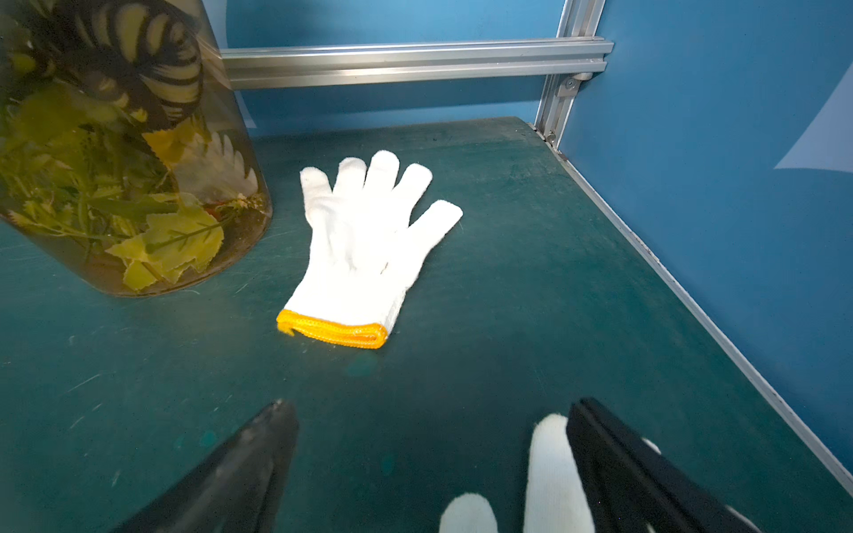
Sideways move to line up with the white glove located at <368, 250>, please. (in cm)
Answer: 5.2 left
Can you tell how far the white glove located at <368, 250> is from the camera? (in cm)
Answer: 24.8
